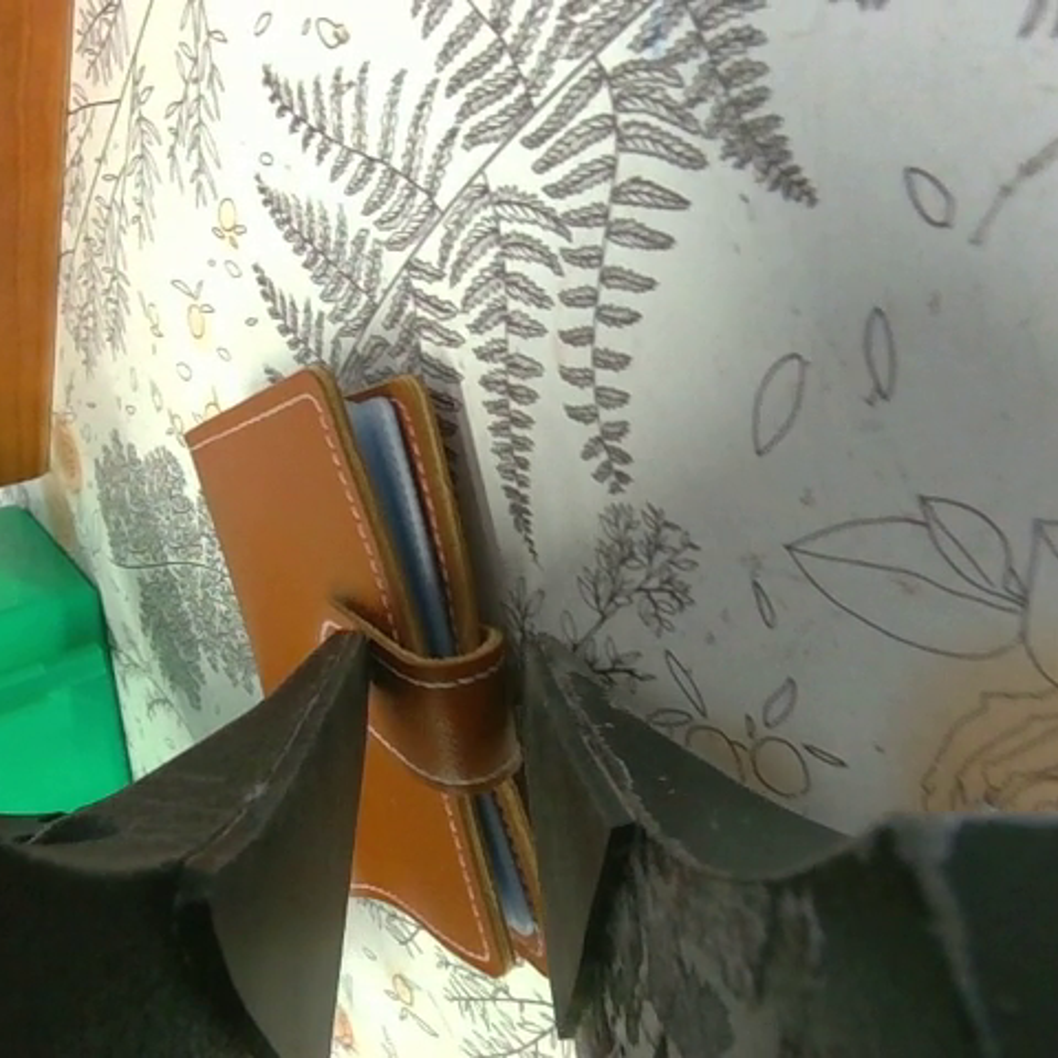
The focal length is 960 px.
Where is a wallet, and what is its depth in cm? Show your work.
Position in the image: (320, 463)
Opposite edges: (293, 375), (478, 969)
Apparent size = √((478 - 293)² + (969 - 375)²) = 622 px
Actual size ≈ 10.4 cm
Depth = focal length · actual size / apparent size = 960 · 10.4 / 622 = 16.1 cm
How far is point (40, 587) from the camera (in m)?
0.362
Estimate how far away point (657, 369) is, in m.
0.119
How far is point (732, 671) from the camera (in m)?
0.122
